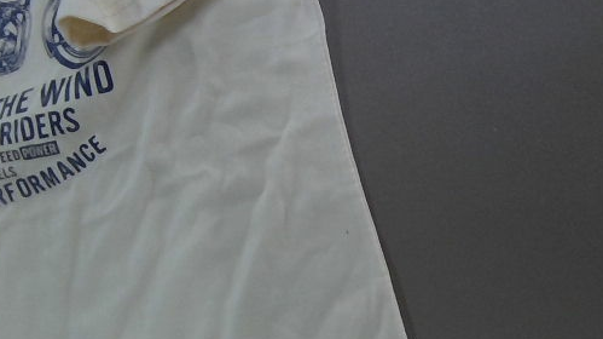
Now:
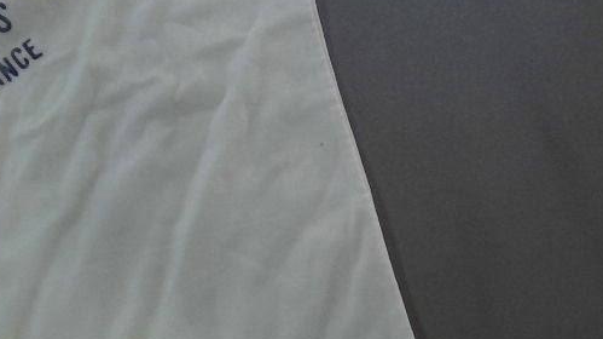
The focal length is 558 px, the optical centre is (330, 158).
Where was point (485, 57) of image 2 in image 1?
[486, 156]
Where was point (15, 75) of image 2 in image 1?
[83, 167]
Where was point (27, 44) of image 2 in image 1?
[92, 140]
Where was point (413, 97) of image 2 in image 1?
[425, 191]
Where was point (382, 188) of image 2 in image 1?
[398, 270]
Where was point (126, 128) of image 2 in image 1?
[181, 216]
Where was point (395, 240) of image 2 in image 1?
[409, 315]
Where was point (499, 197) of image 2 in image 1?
[497, 280]
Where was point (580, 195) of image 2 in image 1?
[564, 279]
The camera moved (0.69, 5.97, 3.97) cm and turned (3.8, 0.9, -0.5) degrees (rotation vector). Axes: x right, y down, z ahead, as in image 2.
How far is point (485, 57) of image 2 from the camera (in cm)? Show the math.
Match in image 1: (486, 156)
Lens distortion: small
Without the rotation = (486, 156) rotated by (-3.8, -0.9, 0.5) degrees = (477, 194)
Parallax in y = 194 - 57 = 137 px
Pixels from centre = 194 - 158 = 36 px
Depth = (focal length × move down - pixels from centre × move ahead) / parallax = (558 × 5.97 - 36 × 3.97) / 137 = (3331.26 - 142.92) / 137 = 3188.34 / 137 = 23.3 cm
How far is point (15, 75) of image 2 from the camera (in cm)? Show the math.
Match in image 1: (83, 167)
Lens distortion: small
Without the rotation = (83, 167) rotated by (-3.8, -0.9, 0.5) degrees = (71, 202)
Parallax in y = 202 - 75 = 127 px
Pixels from centre = 202 - 158 = 44 px
Depth = (focal length × move down - pixels from centre × move ahead) / parallax = (558 × 5.97 - 44 × 3.97) / 127 = (3331.26 - 174.68) / 127 = 3156.58 / 127 = 24.9 cm
